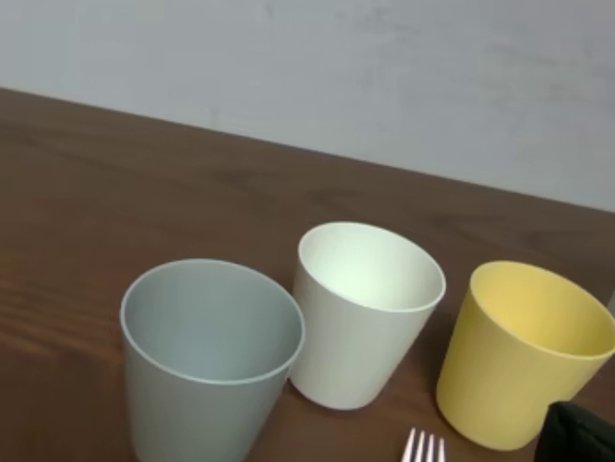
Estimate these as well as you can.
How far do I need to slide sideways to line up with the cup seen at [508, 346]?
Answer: right 12.3 cm
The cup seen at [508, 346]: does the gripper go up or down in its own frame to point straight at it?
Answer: down
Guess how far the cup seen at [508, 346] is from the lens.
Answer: 27.7 cm
